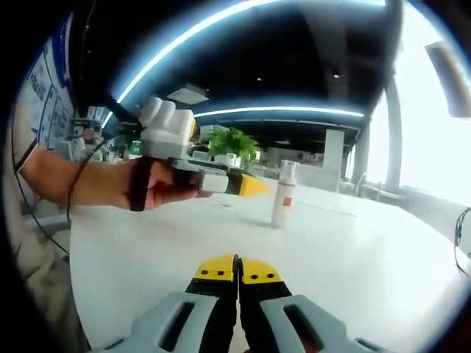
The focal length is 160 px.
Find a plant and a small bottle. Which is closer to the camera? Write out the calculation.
Plant: pixel (229, 141), depth ≈ 91.5 cm
Small bottle: pixel (287, 182), depth ≈ 27.0 cm
Compare the depths: 27.0 < 91.5
Closer to the camera: small bottle
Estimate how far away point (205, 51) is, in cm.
197.5
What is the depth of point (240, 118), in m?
4.759
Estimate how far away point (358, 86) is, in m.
1.952
